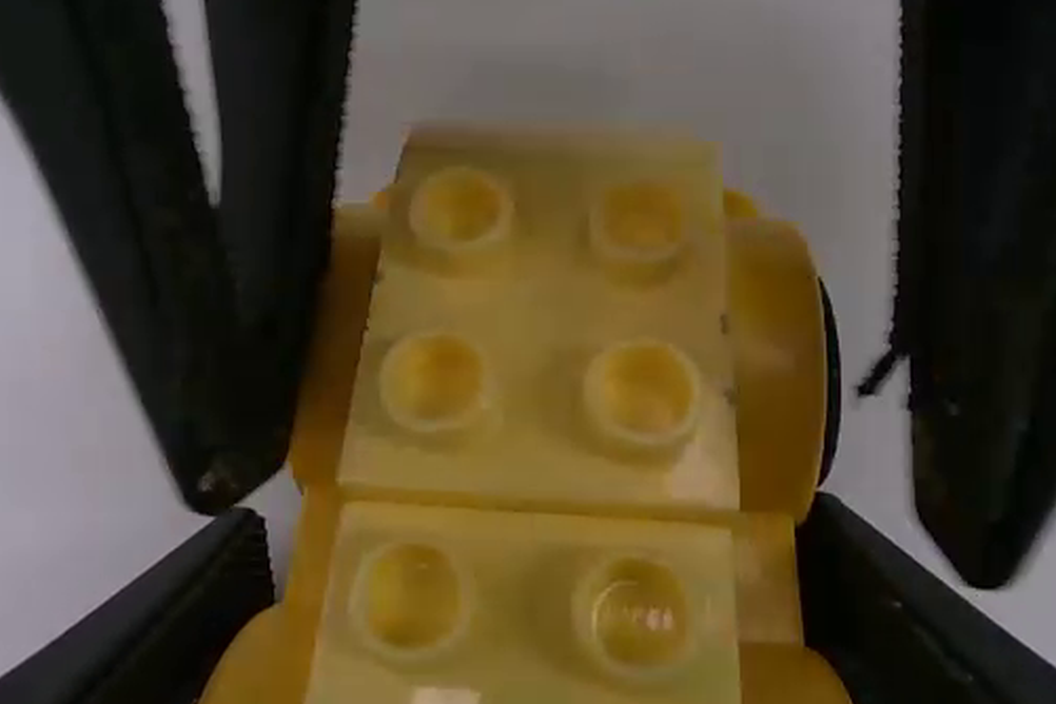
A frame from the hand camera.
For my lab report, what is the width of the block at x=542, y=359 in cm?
From the image, the width of the block at x=542, y=359 is estimated at 3.2 cm.
